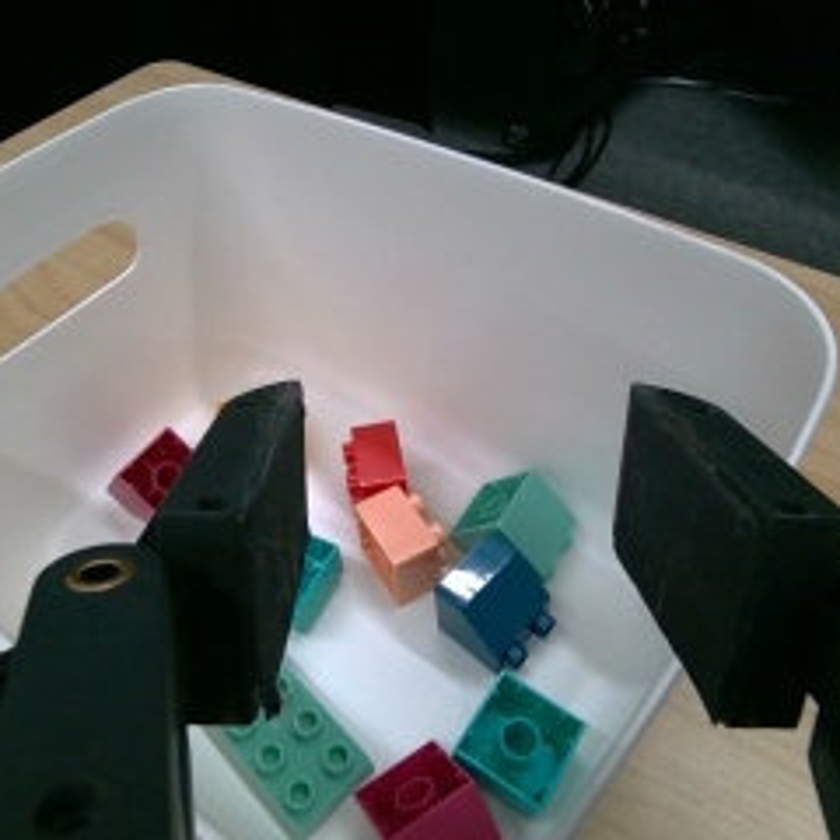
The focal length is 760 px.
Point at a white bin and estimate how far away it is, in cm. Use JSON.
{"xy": [362, 267], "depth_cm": 30.3}
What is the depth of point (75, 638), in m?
0.062
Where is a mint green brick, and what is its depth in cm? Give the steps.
Position in the image: (295, 757)
Endpoints: (249, 789), (332, 719)
Apparent span = √((332 − 249)² + (789 − 719)²) = 109 px
Actual span ≈ 3.4 cm
Depth = focal length × actual span ÷ apparent span = 760 × 3.4 ÷ 109 = 23.7 cm
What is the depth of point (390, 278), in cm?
29.8
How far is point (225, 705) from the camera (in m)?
0.080
